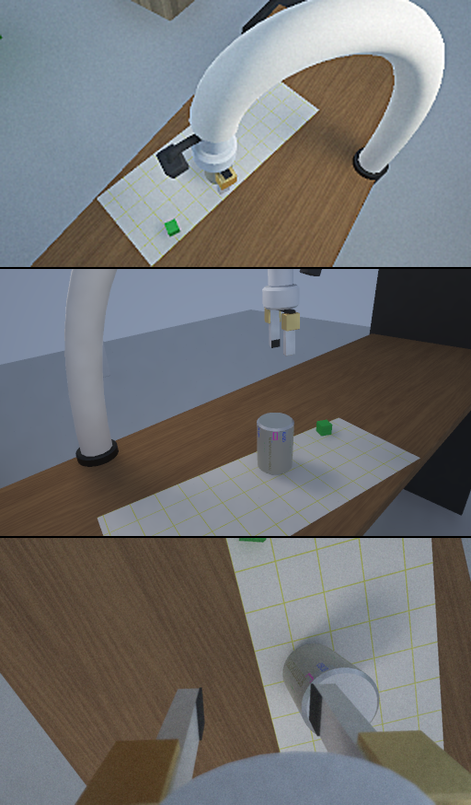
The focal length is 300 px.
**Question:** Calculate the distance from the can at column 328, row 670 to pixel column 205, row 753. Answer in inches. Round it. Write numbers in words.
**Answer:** nine inches

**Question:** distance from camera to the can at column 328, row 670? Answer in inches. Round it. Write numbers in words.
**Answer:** eleven inches

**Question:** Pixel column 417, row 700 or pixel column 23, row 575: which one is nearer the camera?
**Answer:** pixel column 23, row 575

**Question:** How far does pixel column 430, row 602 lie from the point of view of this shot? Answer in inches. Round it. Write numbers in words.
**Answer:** fourteen inches

